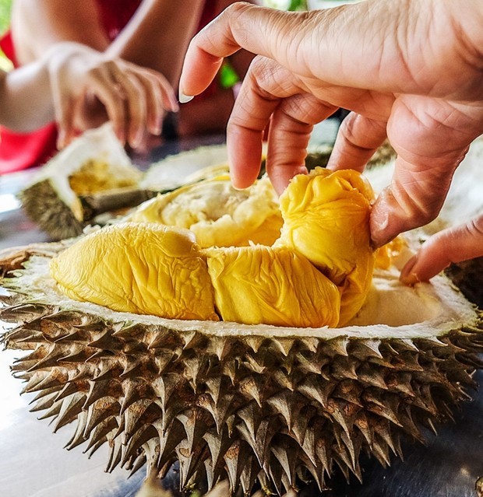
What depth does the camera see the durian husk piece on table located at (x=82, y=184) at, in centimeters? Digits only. 72.7
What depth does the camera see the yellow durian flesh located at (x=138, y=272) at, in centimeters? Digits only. 37.8
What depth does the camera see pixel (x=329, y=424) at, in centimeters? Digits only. 36.2
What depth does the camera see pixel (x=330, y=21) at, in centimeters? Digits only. 30.9
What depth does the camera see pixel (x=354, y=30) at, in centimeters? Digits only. 30.1
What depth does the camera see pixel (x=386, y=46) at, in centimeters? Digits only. 29.5
